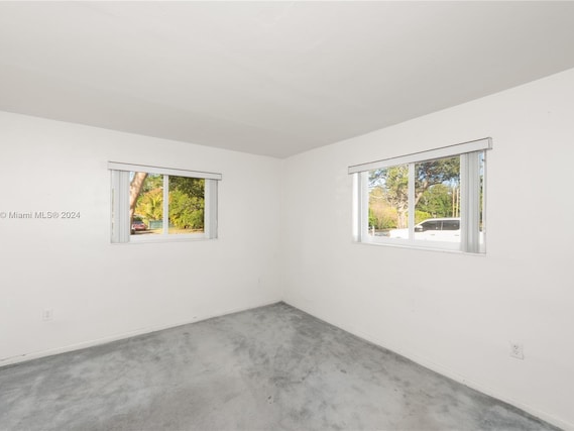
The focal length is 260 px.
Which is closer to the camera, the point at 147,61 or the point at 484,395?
the point at 147,61

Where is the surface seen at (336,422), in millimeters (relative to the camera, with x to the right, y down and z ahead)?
(330, 1404, 1811)

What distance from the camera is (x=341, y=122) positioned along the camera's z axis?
8.99 feet

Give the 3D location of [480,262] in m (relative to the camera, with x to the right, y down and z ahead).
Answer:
(1.56, 0.38, 2.23)

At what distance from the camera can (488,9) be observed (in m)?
1.30

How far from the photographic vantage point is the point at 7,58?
1.53 m

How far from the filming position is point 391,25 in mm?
1376

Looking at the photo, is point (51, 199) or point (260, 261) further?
point (260, 261)

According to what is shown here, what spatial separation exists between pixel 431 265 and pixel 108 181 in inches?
136

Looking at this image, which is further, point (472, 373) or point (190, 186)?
point (190, 186)

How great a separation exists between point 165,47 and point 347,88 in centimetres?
127

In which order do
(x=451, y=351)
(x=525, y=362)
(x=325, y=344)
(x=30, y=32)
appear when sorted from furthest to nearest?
(x=325, y=344) > (x=451, y=351) > (x=525, y=362) > (x=30, y=32)

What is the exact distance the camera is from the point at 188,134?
10.0 ft

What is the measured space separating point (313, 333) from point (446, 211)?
1971 millimetres

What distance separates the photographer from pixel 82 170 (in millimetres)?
2682

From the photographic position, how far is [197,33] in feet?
4.48

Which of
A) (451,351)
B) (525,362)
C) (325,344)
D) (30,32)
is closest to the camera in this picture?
(30,32)

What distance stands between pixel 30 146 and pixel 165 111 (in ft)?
4.60

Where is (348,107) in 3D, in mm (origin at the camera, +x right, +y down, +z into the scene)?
(538, -957, 2369)

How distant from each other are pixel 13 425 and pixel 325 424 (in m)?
2.07

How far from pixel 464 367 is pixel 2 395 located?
12.1ft

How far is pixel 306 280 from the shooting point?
3892 millimetres

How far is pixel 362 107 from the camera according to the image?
238 cm
